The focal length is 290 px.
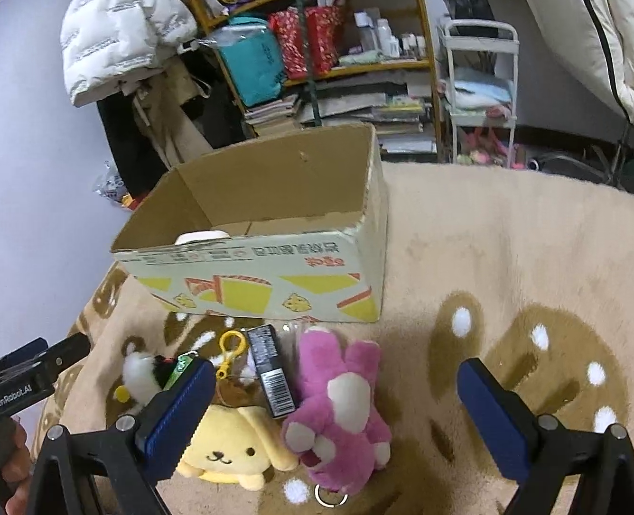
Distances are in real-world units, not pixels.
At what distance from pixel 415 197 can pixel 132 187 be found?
1.062 m

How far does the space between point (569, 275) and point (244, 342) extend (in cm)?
31.7

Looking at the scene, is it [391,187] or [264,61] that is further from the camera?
[264,61]

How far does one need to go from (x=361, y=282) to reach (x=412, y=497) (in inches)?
6.38

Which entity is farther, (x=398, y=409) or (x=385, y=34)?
(x=385, y=34)

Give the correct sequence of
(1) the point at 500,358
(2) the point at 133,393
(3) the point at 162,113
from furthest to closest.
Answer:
(3) the point at 162,113 > (2) the point at 133,393 > (1) the point at 500,358

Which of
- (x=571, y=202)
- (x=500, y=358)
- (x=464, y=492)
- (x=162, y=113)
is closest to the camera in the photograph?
(x=464, y=492)

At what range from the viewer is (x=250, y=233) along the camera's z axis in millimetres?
363

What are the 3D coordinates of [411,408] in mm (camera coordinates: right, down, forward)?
(69, 112, 189)

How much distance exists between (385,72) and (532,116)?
0.691m

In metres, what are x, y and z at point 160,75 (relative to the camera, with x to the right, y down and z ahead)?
(-0.576, -0.667, 0.798)

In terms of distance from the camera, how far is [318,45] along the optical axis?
28.69 inches

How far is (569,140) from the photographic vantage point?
0.851 m

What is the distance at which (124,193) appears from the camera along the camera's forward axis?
98.2cm

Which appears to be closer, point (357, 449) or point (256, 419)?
point (357, 449)

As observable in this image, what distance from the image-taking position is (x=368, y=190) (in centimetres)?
18.4

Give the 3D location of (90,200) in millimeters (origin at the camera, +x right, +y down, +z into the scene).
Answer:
(-951, -256, 942)

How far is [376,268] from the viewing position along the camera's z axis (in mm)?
222

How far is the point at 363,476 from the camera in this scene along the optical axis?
0.144 meters

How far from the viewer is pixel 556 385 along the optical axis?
0.153 m

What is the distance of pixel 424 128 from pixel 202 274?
0.945 metres

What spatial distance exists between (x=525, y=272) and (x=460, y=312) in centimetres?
7.8

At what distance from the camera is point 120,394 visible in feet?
0.714
